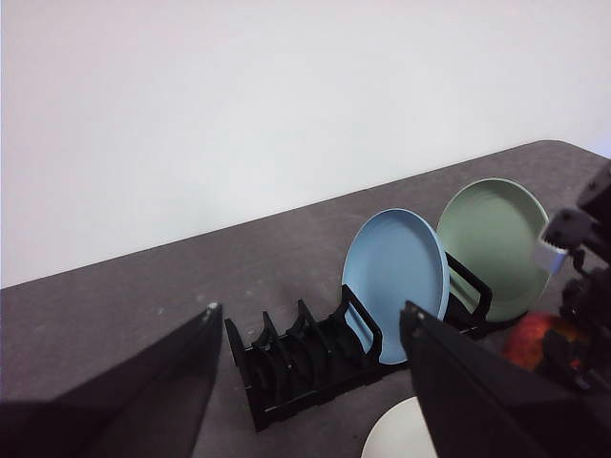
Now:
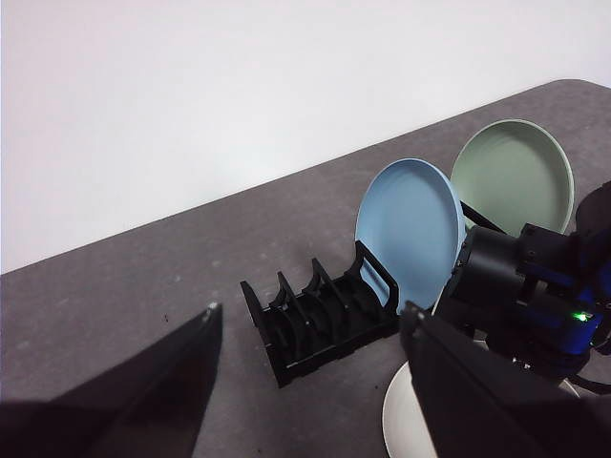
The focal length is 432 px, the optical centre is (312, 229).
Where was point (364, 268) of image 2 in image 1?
[349, 313]
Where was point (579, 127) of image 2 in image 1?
[561, 187]
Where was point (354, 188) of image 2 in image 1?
[343, 231]
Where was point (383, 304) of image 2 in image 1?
[366, 351]
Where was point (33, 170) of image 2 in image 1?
[26, 192]
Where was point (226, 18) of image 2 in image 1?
[231, 62]
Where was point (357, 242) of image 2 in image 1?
[343, 286]
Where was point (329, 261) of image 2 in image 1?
[315, 304]
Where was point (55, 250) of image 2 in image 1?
[38, 274]
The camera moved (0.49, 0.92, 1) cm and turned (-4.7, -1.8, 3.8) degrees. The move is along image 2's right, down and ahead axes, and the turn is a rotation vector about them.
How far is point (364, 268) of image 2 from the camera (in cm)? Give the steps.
Same point in image 1: (349, 313)
Lens distortion: small
With the camera's turn undone = (349, 313) rotated by (4.7, 1.8, -3.8) degrees = (366, 274)
Parallax in y = 274 - 268 = 6 px, too small to triangulate
Depth by eye ≈ 62.6 cm
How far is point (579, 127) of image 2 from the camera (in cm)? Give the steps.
Same point in image 1: (561, 187)
Lens distortion: small
With the camera's turn undone = (561, 187) rotated by (4.7, 1.8, -3.8) degrees = (578, 132)
Parallax in y = 132 - 127 = 5 px, too small to triangulate
Depth by eye ≈ 87.7 cm
